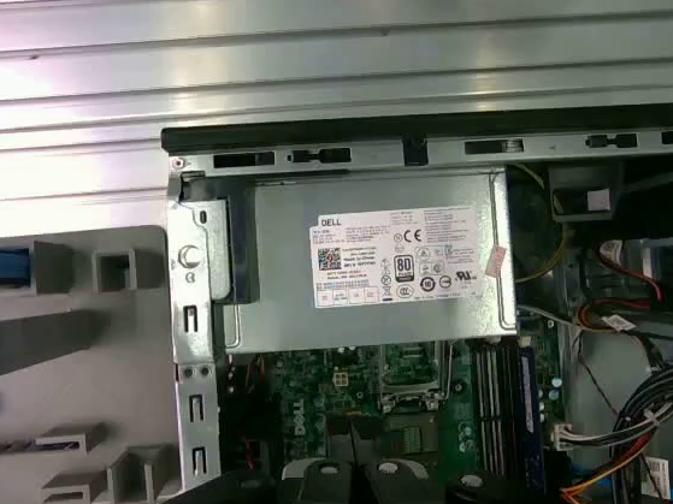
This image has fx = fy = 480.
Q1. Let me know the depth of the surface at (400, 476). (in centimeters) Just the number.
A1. 10.9

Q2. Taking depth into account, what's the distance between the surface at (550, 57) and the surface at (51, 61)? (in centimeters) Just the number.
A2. 40.8

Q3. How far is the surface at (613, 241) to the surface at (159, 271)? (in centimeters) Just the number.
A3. 32.1

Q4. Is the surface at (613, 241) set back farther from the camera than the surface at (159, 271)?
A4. no

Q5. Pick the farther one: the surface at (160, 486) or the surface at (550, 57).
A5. surface at (550, 57)

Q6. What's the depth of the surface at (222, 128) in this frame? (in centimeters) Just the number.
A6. 20.6

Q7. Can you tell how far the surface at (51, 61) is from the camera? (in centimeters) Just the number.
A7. 37.4

